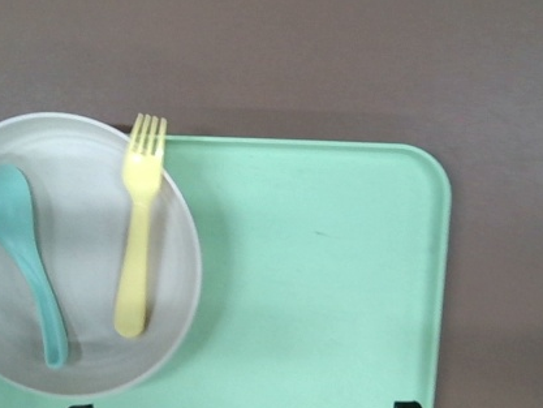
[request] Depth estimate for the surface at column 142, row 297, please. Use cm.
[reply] 35.0 cm
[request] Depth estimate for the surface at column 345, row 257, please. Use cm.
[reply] 34.2 cm
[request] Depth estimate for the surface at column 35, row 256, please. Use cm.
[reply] 35.2 cm
